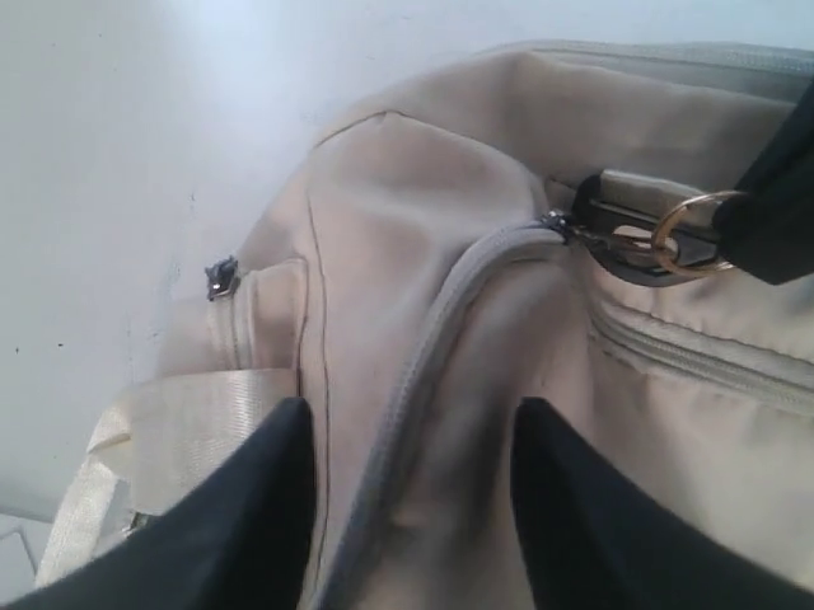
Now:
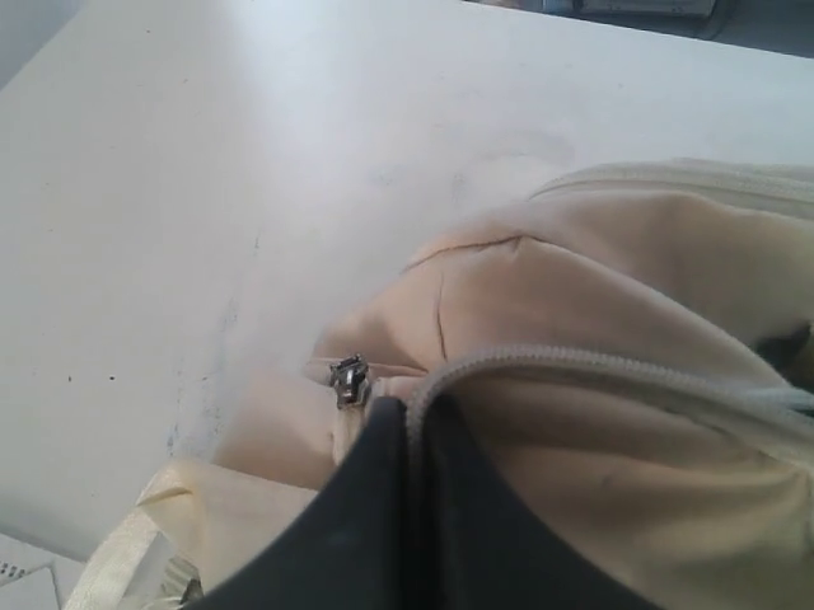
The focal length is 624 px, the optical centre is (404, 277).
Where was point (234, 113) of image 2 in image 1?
[154, 64]
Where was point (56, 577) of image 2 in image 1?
[26, 539]
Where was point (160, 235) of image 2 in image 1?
[91, 197]
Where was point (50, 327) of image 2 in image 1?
out of view
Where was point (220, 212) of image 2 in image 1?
[151, 168]
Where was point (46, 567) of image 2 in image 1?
[15, 532]
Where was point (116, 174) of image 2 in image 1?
[37, 140]
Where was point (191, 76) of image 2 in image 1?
[104, 30]
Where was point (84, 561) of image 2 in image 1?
[53, 521]
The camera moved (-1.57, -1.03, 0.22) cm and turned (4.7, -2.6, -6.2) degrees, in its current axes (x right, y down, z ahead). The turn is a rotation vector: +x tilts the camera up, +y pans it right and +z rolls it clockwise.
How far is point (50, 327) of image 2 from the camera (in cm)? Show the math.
Same point in image 1: out of view, so can't triangulate
Depth by eye ≈ 36.6 cm
